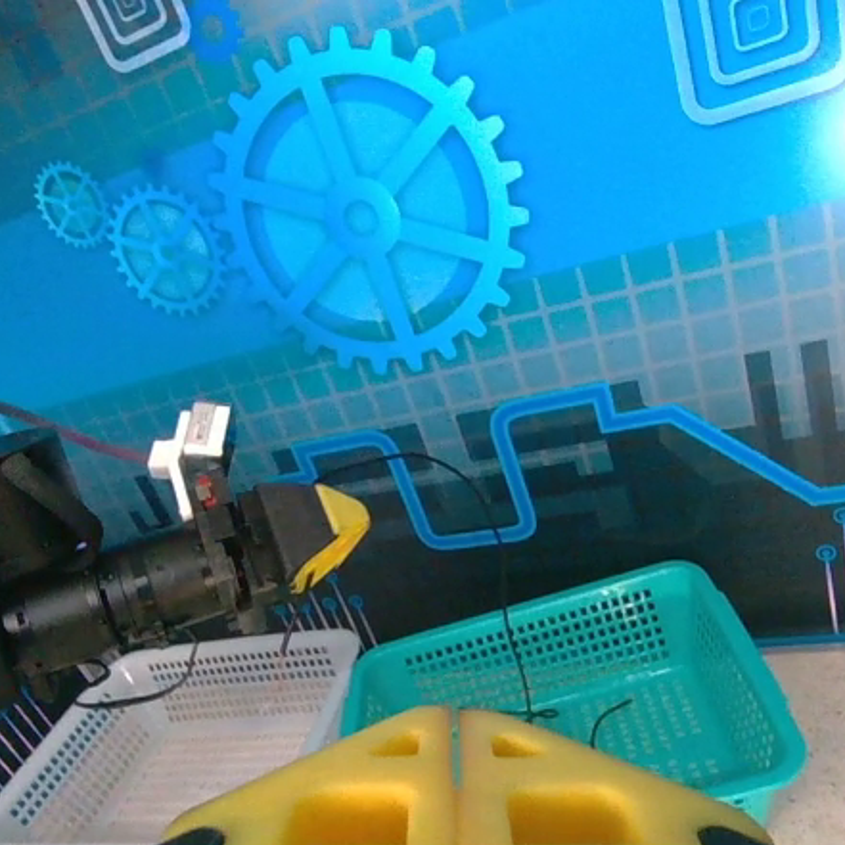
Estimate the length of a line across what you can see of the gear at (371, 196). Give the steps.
True span ~ 25.6 cm
Opposite edges: (316, 54), (431, 349)
Span in pixels = sqrt((431 - 316)**2 + (349 - 54)**2) = 317 px
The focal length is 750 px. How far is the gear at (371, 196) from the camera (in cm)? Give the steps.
Depth = focal length * true span / span in pixels = 750 * 25.6 / 317 = 60.6 cm
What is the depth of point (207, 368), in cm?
76.8
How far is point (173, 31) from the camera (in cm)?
60.5
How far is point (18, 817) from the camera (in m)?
0.740
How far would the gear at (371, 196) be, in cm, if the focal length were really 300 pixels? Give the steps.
Depth = focal length * true span / span in pixels = 300 * 25.6 / 317 = 24.2 cm
